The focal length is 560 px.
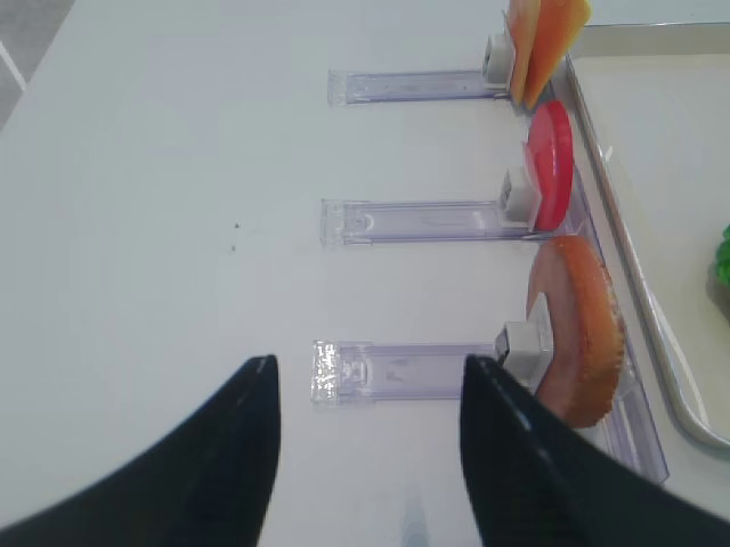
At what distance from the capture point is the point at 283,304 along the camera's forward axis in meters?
0.361

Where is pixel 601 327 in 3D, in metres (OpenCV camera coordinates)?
(0.101, 0.034, 0.241)

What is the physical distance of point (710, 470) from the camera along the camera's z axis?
29.2cm

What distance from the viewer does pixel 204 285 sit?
371 millimetres

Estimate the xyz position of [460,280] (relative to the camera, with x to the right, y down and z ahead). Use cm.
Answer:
(6.2, 2.1, 36.6)

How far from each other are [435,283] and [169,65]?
13.11 inches

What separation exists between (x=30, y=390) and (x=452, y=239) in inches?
10.92

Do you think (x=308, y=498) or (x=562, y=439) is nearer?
(x=562, y=439)

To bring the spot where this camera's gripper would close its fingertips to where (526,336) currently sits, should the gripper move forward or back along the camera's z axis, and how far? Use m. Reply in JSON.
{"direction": "forward", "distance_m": 0.172}

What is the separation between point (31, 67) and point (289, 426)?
1.426ft

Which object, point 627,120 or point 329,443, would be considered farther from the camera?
point 627,120

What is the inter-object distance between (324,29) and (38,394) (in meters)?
0.397

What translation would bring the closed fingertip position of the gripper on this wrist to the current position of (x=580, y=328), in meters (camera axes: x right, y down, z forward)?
(0.092, 0.007, 0.124)

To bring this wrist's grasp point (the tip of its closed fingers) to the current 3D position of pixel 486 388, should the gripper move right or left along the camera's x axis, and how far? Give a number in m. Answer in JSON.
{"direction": "right", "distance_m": 0.020}

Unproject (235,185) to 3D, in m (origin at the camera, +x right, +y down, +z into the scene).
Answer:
(-0.099, -0.048, 0.425)

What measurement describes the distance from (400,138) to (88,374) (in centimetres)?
27.7

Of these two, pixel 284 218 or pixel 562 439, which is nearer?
pixel 562 439

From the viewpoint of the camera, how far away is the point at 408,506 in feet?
0.943

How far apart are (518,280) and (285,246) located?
159 mm

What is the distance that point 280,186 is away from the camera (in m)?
0.423

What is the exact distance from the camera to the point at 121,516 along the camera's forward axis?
63mm

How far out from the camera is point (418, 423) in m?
0.313

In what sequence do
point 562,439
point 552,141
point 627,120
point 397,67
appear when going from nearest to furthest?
point 562,439
point 552,141
point 627,120
point 397,67

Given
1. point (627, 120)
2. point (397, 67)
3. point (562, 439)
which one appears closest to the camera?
point (562, 439)

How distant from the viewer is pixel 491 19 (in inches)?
21.07

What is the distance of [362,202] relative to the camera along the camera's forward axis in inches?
16.14

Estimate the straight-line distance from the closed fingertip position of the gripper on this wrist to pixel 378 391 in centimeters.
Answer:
21.0
